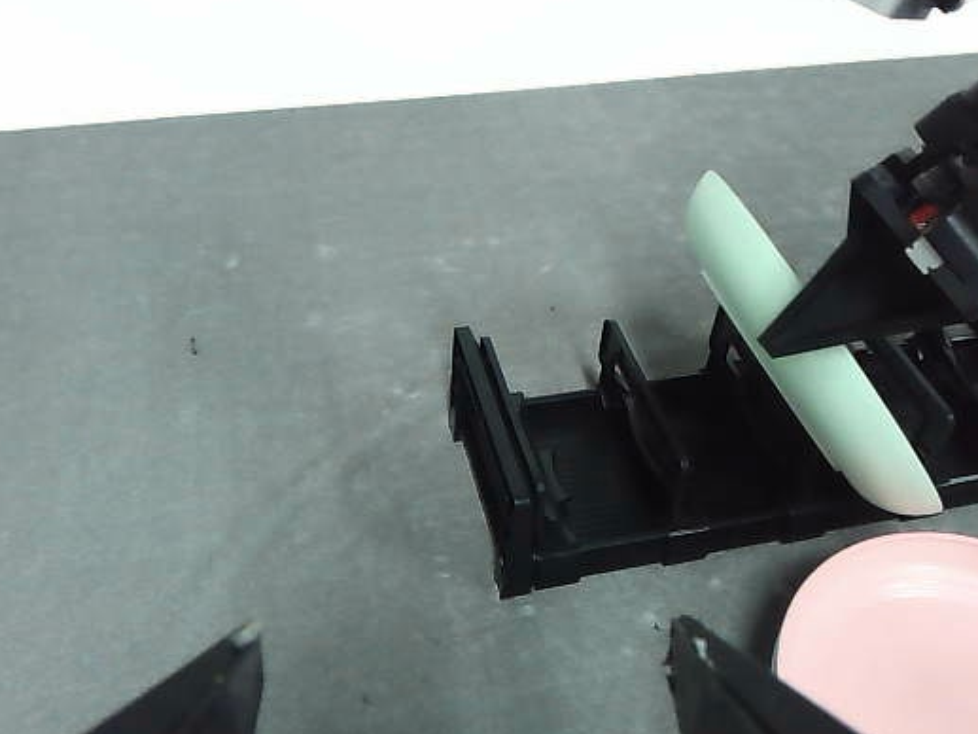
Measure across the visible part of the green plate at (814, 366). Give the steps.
Actual size ≈ 17.2 cm
Edge pixels: (691, 195), (914, 515)
Size in the image = sqrt((914 - 691)^2 + (515 - 195)^2) = 390 px
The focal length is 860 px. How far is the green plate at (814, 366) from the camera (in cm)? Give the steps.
Depth = focal length * actual size / size in the image = 860 * 17.2 / 390 = 37.9 cm
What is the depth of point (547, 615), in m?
0.426
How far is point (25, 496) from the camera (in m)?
0.461
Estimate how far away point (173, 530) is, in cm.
45.0
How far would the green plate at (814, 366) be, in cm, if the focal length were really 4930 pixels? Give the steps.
Depth = focal length * actual size / size in the image = 4930 * 17.2 / 390 = 217.4 cm
